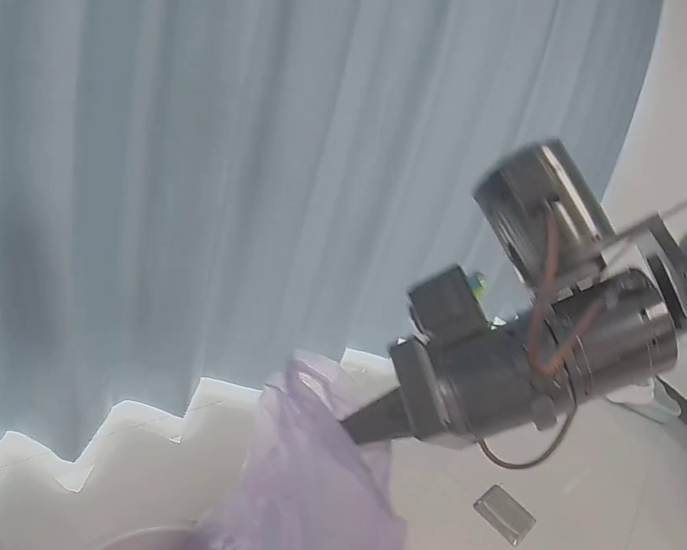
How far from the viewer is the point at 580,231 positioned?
0.199 meters

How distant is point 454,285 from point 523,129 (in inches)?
38.29

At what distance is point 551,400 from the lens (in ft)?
0.700

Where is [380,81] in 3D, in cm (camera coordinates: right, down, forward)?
(7.0, -32.3, 72.5)

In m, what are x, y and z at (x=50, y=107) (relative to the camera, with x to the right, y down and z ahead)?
(-0.288, -0.198, 0.379)

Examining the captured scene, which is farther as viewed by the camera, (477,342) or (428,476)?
(428,476)

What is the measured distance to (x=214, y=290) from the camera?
2.232 feet

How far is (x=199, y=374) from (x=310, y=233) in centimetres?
31.2

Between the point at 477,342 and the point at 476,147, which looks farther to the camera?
the point at 476,147

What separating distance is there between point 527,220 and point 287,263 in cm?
55.3

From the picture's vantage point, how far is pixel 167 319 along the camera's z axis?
61.2cm

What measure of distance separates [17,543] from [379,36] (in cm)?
93.0

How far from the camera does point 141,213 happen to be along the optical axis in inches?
21.51

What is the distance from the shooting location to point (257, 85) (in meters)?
0.580

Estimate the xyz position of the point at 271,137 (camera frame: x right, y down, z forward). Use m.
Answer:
(-0.099, -0.207, 0.635)

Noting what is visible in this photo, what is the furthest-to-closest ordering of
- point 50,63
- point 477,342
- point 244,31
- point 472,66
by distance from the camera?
point 472,66 > point 244,31 > point 50,63 > point 477,342

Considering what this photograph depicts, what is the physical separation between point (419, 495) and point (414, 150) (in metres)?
0.642

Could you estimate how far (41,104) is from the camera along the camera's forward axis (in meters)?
0.378

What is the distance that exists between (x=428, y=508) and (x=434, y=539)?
0.069 metres

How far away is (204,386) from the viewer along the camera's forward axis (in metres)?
0.773

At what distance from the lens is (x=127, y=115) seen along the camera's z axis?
482 millimetres

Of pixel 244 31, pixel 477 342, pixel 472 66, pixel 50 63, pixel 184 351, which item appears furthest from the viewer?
pixel 472 66

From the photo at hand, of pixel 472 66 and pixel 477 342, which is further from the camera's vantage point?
pixel 472 66
